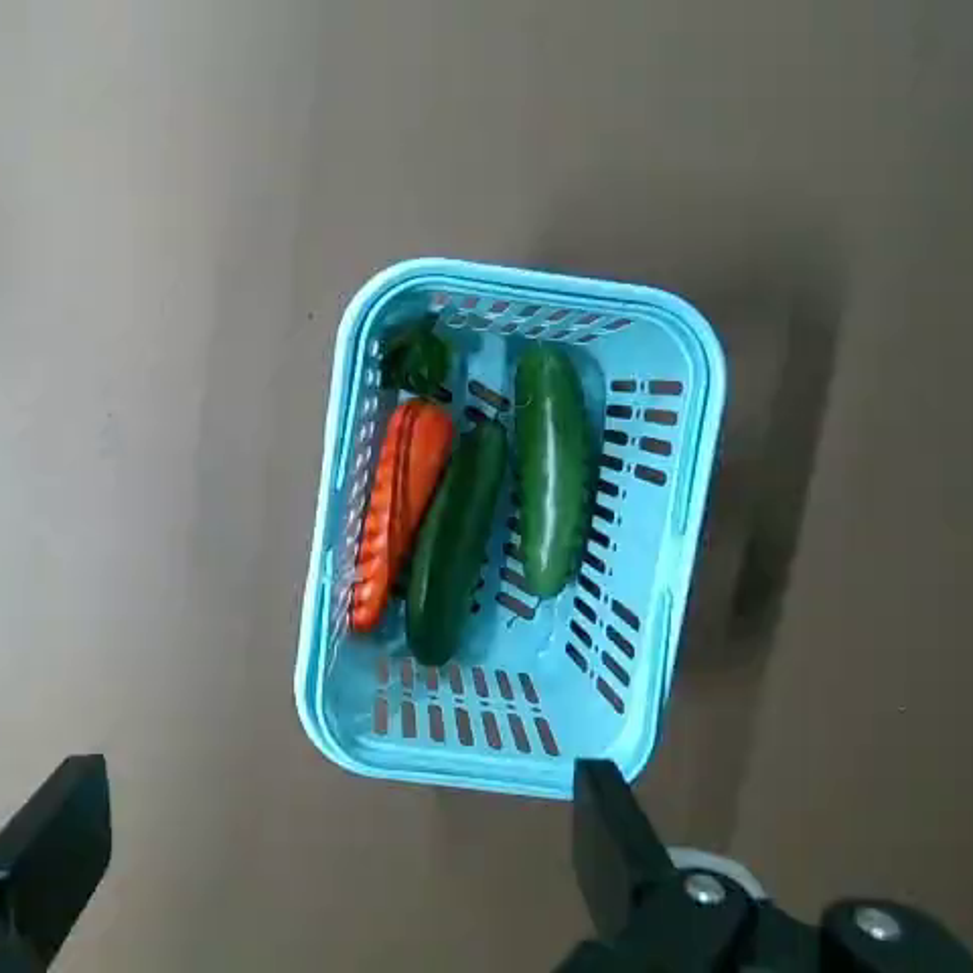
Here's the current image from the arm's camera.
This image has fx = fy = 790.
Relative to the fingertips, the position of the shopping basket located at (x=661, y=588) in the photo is higher.
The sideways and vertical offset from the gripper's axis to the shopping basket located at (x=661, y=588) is 15.5 cm right and 3.0 cm down.
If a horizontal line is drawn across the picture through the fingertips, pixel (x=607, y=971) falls below it.
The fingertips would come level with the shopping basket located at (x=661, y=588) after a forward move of 26.9 cm.
